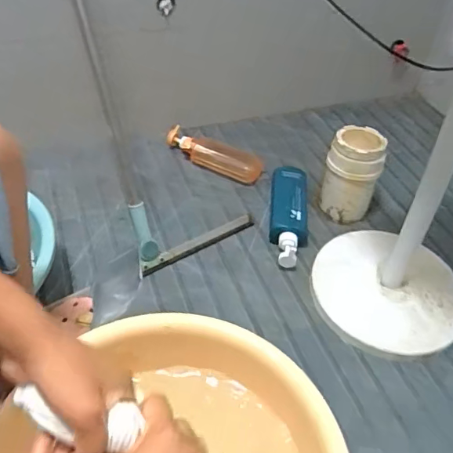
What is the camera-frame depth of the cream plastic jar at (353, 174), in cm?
99.4
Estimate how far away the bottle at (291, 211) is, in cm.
98.1
